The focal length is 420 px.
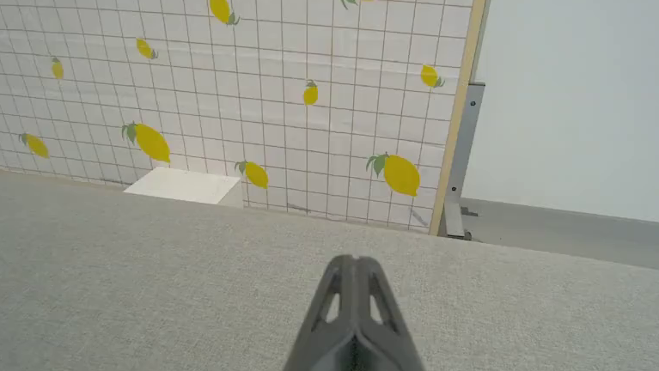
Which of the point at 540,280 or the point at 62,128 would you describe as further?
the point at 62,128

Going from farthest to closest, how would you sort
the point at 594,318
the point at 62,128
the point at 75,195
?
the point at 62,128, the point at 75,195, the point at 594,318

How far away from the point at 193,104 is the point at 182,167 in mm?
170

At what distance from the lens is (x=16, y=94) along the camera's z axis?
105.1cm

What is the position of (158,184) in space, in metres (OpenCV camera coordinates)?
(-0.390, -0.001, 0.983)

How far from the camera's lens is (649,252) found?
1021 mm

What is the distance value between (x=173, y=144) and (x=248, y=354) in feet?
2.743

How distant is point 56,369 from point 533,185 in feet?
3.503

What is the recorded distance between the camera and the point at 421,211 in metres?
0.948

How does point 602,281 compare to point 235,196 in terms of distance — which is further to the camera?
point 235,196

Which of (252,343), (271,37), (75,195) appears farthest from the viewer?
(271,37)

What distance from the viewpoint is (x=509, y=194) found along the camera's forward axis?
1090 millimetres

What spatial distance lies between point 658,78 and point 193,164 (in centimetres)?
105.5

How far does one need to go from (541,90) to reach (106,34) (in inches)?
37.67

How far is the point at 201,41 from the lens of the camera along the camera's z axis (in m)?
0.895

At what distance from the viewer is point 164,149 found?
3.378ft

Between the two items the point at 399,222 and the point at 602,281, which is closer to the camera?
the point at 602,281

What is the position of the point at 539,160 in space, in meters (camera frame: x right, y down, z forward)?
(0.512, -0.061, 1.036)

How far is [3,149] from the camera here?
1.144 metres

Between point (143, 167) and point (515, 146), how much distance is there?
917 millimetres

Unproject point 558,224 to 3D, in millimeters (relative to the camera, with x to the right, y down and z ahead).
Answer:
(601, 103, 1091)

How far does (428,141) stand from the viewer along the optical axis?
878 mm

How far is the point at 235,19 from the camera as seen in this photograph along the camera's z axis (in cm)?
86.2
